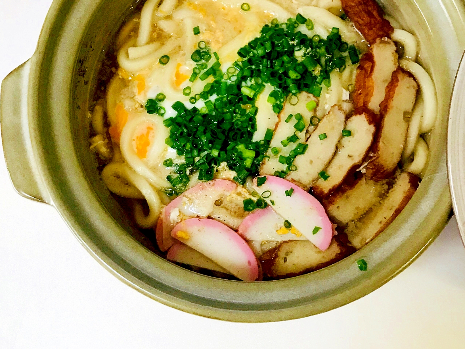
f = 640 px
Query: How long is it, the pot handle seen at x=18, y=133 in mm? Roughly is fine.
Result: I make the pot handle seen at x=18, y=133 about 62 mm.
Query: Along whichever side is longest, how long is the fried fish cake slice seen at x=393, y=124 in mm? Roughly is fine.
Result: It comes to about 60 mm.
